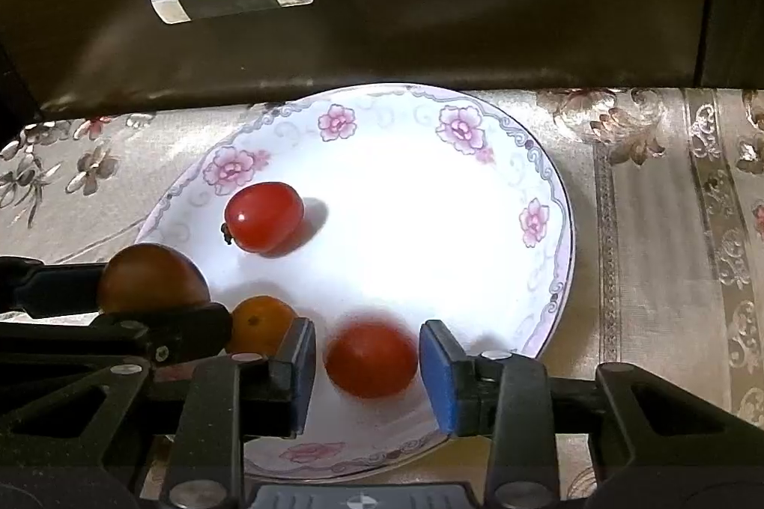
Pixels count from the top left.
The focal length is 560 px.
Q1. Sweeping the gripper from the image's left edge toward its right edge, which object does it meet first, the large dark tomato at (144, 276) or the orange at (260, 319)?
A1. the large dark tomato

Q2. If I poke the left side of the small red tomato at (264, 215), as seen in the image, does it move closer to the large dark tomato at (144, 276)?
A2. no

